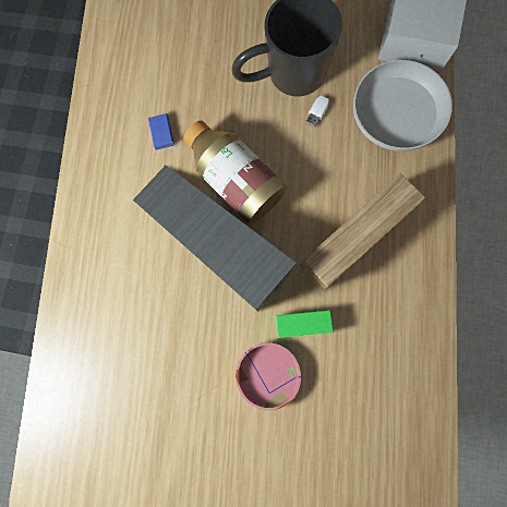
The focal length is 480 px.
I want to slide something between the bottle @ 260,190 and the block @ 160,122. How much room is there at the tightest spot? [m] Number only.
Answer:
0.020
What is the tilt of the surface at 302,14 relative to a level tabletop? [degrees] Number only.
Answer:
87
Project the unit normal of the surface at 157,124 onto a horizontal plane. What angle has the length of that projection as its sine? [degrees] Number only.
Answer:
0
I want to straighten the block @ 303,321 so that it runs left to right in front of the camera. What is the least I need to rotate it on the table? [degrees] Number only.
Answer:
6
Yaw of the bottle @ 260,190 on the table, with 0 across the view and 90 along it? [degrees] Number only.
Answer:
46
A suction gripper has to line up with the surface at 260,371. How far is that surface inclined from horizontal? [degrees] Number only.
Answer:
0
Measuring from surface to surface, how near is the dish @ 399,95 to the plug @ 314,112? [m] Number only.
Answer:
0.028
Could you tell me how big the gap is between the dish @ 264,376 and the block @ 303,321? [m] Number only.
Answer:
0.007
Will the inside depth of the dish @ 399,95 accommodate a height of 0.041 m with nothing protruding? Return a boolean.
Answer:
False
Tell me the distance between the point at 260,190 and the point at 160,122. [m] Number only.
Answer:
0.155
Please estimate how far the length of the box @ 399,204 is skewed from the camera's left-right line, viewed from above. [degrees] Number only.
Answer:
42
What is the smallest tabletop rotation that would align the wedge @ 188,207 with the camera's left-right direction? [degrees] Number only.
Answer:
41
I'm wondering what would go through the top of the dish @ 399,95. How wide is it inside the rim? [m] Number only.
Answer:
0.101
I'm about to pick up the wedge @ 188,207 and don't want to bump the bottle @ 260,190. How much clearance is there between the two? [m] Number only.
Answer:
0.006
